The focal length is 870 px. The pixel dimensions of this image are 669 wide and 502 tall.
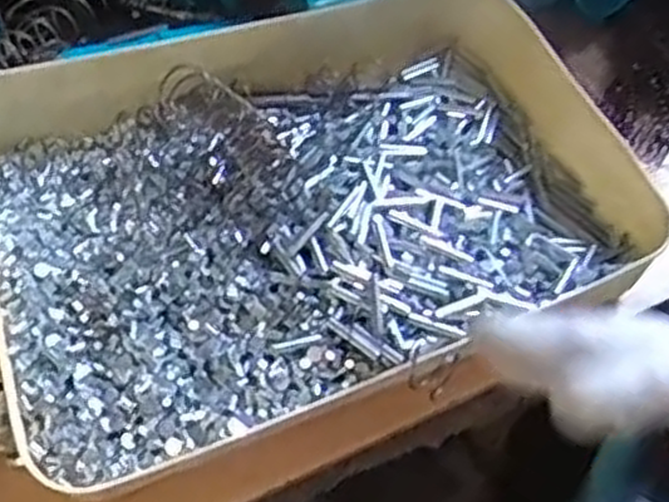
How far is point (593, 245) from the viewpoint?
1.510 ft

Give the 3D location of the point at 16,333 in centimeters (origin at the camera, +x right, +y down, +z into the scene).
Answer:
(-14.1, 3.7, 38.0)

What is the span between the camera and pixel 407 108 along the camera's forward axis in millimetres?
519

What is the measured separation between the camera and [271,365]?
0.385 meters

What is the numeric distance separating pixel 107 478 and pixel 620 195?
289 mm

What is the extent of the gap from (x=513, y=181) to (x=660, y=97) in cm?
11.9

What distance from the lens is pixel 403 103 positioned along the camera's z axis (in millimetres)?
517

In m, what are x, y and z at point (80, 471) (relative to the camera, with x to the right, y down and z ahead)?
(-0.105, 0.091, 0.357)

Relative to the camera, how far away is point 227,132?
46.3 centimetres

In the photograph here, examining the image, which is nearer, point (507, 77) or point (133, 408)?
point (133, 408)

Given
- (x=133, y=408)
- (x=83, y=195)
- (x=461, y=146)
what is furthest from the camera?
(x=461, y=146)

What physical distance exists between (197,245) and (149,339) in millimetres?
56

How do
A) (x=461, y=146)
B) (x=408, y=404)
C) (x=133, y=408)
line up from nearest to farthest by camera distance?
(x=133, y=408)
(x=408, y=404)
(x=461, y=146)

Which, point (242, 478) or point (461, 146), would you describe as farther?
point (461, 146)

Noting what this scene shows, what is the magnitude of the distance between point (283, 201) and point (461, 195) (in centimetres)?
10.1

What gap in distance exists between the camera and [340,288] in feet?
1.319

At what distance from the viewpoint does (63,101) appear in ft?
1.518

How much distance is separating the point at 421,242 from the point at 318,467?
116 mm

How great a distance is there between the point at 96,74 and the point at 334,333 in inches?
7.71

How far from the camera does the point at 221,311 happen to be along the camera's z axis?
1.303 ft

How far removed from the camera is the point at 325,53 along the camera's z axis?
51.5cm

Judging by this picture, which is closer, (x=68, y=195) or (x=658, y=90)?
(x=68, y=195)

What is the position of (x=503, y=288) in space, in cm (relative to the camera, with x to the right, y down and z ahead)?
(7.9, 1.7, 41.6)
